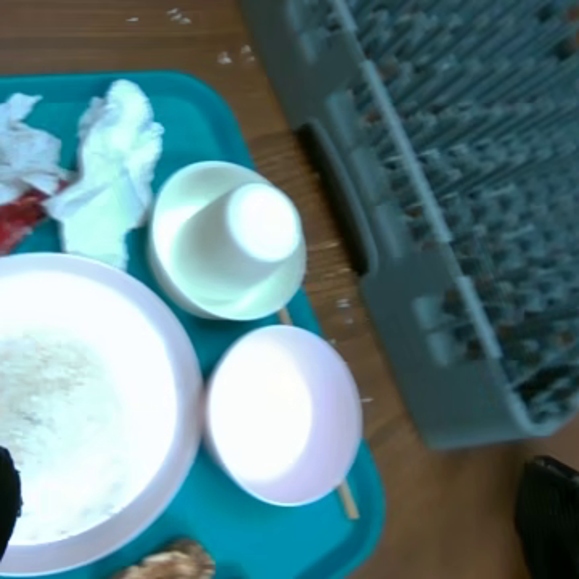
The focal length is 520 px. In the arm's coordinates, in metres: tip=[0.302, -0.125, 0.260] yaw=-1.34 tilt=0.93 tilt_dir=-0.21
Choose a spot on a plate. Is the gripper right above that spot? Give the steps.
Plate: pixel (28, 404)
Where the gripper would land: (43, 480)
Gap right in the image ≈ -0.016 m
Gap up in the image ≈ 0.043 m
Image right, in the arm's axes = (cos(yaw), sin(yaw)) = (cos(-1.34), sin(-1.34)) = (0.229, -0.973)
Image up, in the arm's axes = (-sin(yaw), cos(yaw)) = (0.973, 0.229)
Move = gap right · image right + gap up · image up = -0.016 · (0.229, -0.973) + 0.043 · (0.973, 0.229) = (0.038, 0.025) m
Goal = tip + move = (0.302, -0.125) + (0.038, 0.025) = (0.340, -0.100) m
Distance to move = √(0.038² + 0.025²) = 0.045 m
Lined up (within 0.02 m)? 0.045 ≥ 0.02, so no
